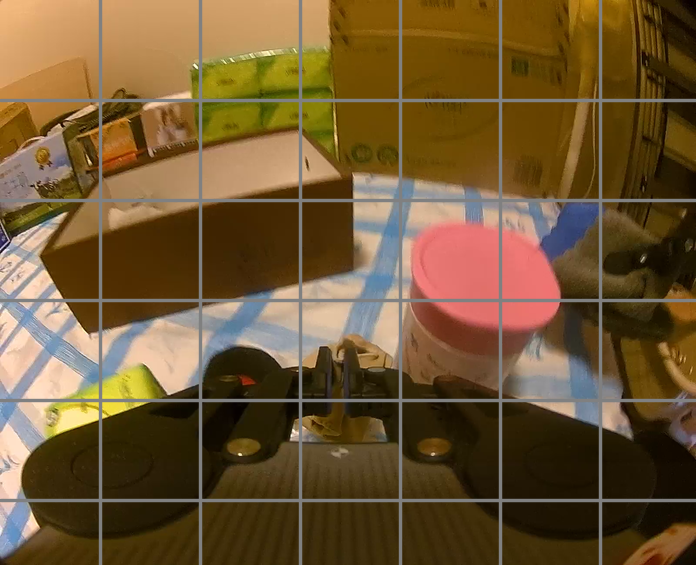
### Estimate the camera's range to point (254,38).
92.1cm

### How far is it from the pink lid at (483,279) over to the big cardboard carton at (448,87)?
42.4cm

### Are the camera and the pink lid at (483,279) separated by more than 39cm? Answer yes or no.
no

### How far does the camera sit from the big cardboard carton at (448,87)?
44.0cm

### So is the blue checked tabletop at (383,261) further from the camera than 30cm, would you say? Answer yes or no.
yes

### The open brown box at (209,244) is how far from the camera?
29.1cm

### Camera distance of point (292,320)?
31.8cm

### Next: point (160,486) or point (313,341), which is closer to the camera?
point (160,486)

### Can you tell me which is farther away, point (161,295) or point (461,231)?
point (161,295)

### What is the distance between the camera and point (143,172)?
43.1cm

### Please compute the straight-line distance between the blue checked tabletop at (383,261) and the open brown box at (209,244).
20.3cm

